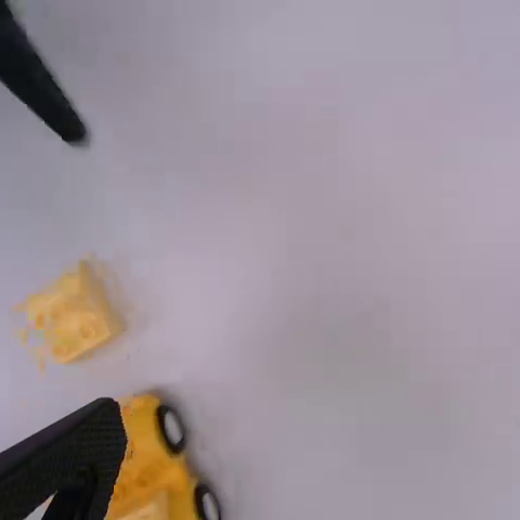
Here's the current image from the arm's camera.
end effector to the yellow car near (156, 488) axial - 7cm
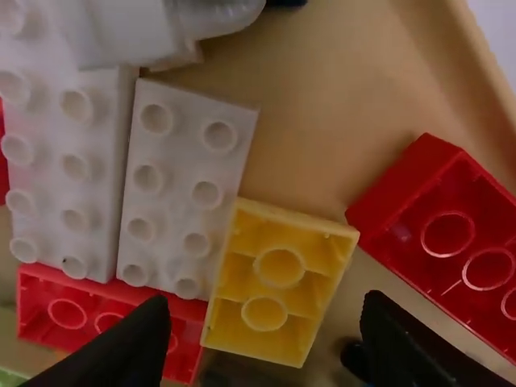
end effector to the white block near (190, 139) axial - 1cm
